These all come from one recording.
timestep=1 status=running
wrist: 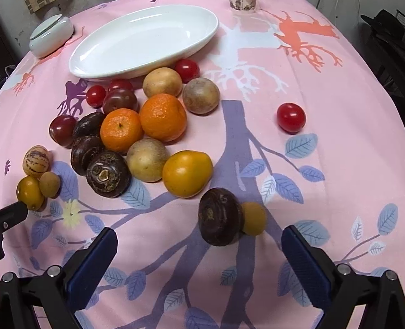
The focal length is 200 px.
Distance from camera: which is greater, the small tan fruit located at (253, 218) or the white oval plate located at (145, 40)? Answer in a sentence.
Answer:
The farther one is the white oval plate.
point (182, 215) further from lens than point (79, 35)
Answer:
No.
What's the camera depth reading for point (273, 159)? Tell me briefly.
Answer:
Maybe 7.3 in.
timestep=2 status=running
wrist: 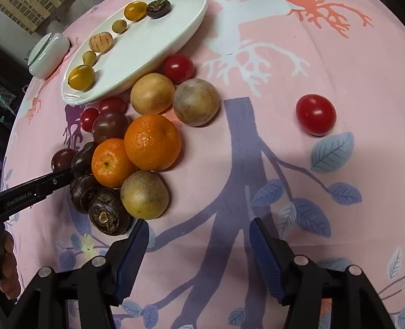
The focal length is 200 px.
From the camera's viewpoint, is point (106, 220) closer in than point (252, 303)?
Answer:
No.
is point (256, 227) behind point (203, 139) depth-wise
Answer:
No.
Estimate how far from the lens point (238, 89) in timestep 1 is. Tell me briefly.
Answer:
8.8 in, roughly.
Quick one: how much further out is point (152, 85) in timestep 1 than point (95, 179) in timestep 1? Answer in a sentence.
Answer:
My estimate is 1.6 in.
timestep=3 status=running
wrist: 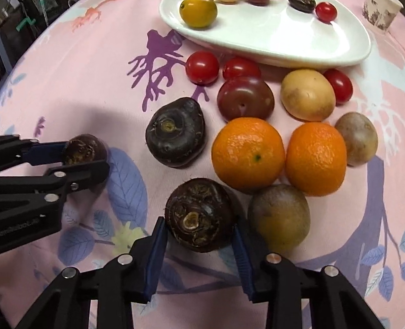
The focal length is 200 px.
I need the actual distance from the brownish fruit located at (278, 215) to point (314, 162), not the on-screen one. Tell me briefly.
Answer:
About 1.4 in, straight-line.
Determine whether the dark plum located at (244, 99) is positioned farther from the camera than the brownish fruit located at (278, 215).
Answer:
Yes.
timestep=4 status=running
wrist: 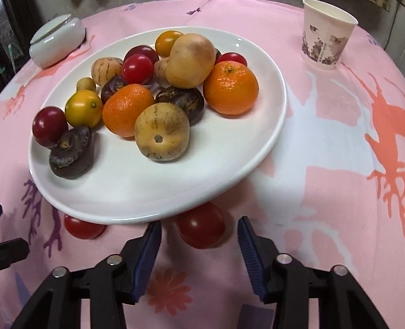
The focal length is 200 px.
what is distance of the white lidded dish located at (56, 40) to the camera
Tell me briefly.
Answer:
Around 10.0 in.
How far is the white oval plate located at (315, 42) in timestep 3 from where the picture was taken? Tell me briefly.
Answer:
6.4 in.
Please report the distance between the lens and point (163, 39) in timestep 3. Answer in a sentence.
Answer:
It's roughly 7.3 in from the lens.
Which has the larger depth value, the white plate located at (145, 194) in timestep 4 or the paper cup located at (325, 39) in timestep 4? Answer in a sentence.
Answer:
The paper cup is further away.
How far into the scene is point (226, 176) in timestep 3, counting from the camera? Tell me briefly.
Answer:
4.4 in.
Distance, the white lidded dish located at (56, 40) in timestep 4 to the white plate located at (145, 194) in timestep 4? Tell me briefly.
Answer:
Approximately 15.2 in.
